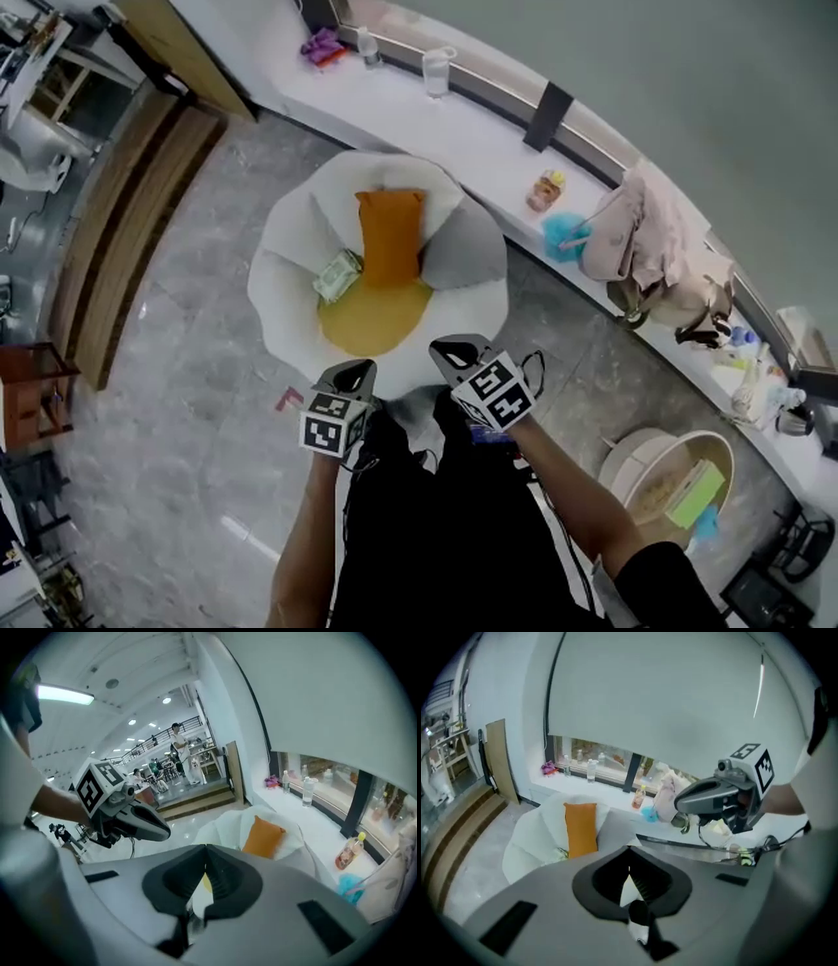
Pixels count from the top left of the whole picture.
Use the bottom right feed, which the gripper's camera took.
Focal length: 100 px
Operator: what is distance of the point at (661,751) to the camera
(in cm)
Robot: About 68.2 centimeters
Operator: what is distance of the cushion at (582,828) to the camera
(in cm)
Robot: About 53.9 centimeters
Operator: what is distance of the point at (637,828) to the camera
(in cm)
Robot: About 93.1 centimeters
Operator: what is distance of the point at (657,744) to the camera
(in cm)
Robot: About 65.6 centimeters
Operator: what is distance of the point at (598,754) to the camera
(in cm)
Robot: About 101.6 centimeters
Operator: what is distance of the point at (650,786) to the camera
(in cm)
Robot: About 108.7 centimeters
